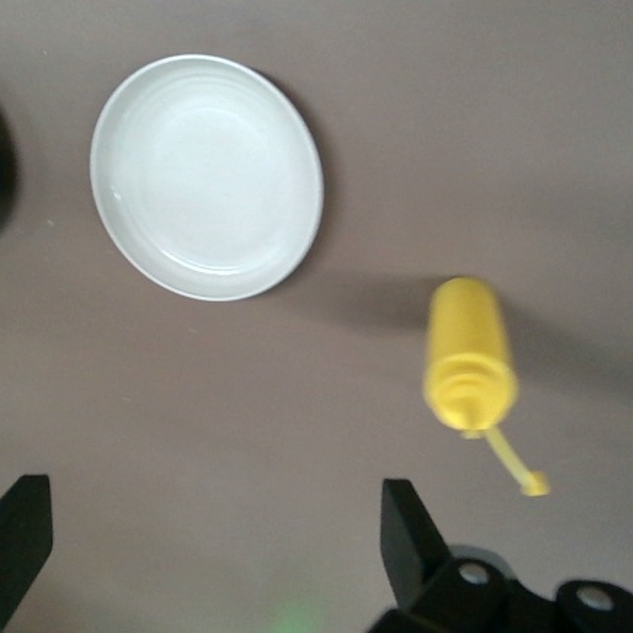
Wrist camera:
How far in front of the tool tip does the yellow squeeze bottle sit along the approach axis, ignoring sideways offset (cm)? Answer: 15 cm
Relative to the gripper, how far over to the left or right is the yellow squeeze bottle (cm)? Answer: Right: 13 cm
